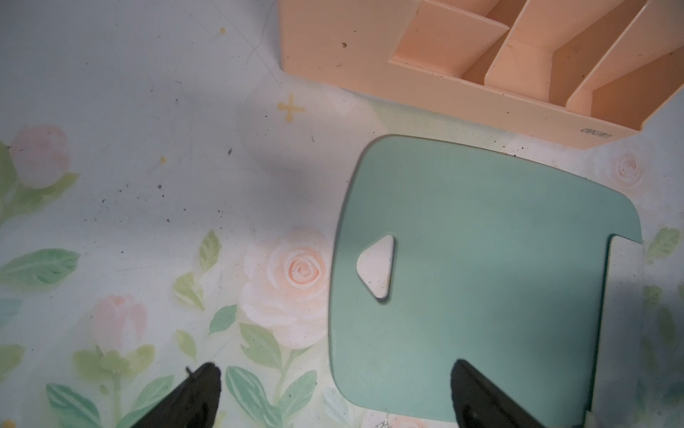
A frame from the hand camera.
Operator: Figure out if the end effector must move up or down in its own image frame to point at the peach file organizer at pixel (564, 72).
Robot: up
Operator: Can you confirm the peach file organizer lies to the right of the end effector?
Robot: yes
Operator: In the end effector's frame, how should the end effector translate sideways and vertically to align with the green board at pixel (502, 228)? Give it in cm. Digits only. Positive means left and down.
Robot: [-16.7, 2.9]
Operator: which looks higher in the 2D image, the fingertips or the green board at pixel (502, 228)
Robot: the green board at pixel (502, 228)
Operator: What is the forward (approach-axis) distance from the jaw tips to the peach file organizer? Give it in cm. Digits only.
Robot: 18.5
